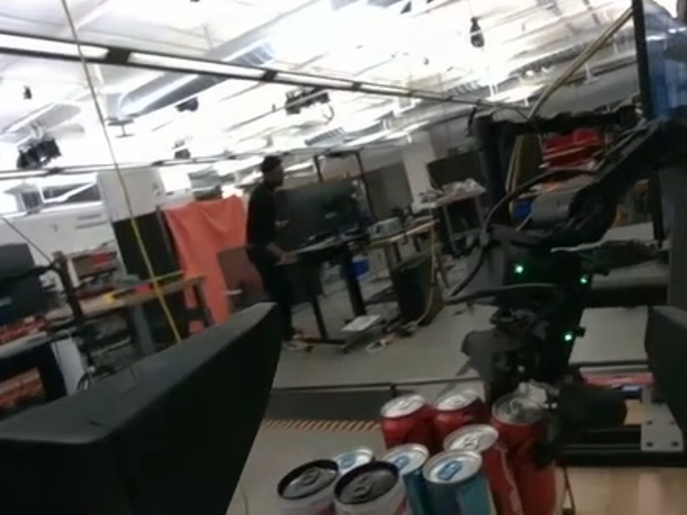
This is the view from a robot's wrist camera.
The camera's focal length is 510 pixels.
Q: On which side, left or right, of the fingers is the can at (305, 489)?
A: To bring the tool in line with the can at (305, 489), nudge it left.
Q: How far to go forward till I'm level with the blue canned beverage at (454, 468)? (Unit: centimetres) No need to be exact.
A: The approach depth from the fingertips to the blue canned beverage at (454, 468) is about 24 centimetres.
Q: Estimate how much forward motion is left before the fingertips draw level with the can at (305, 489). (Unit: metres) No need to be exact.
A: The forward distance from the fingertips along the gripper's axis to the can at (305, 489) is 0.23 metres.
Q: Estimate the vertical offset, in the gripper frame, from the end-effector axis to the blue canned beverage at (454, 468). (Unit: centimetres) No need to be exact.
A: The up/down offset of the blue canned beverage at (454, 468) from the tool axis, in gripper coordinates, is 27 centimetres down.
